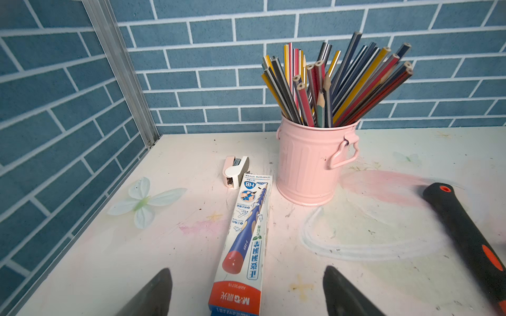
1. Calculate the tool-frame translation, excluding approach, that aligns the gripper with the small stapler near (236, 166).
Left 1.8 cm; down 3.8 cm.
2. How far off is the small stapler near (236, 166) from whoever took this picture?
28.8 cm.
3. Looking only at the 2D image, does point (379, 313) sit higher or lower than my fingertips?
Lower.
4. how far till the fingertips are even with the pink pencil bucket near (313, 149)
12.4 cm.
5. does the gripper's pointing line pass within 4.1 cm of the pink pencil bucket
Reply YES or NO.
NO.
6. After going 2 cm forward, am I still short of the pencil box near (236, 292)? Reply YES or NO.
YES.
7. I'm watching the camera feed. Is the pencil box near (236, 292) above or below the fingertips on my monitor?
Below.
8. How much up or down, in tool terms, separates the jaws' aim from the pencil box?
Down 7.5 cm.
